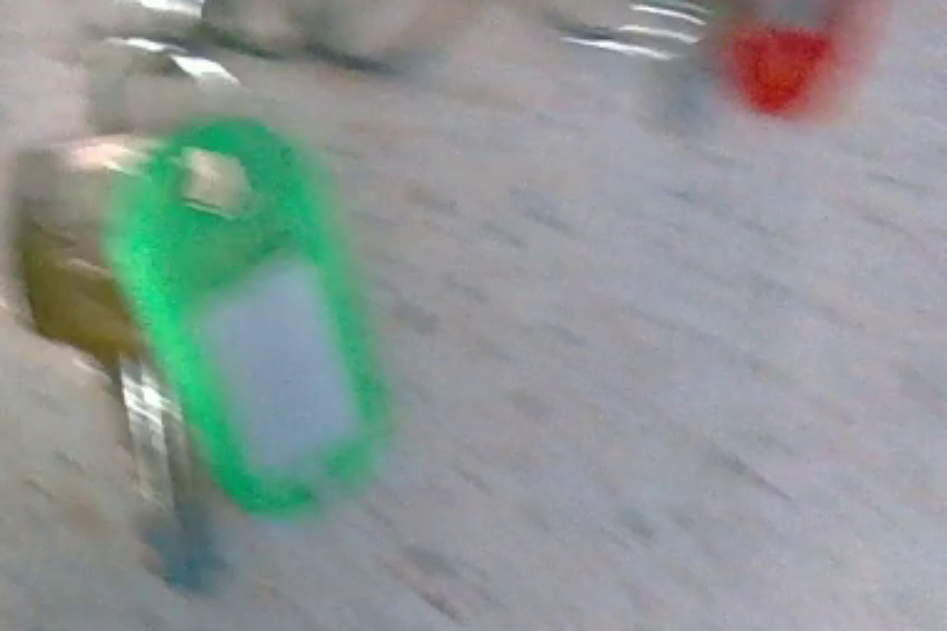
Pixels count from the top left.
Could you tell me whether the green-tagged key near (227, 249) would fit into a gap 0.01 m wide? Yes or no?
No.
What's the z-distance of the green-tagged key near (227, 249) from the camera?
10.4 cm.
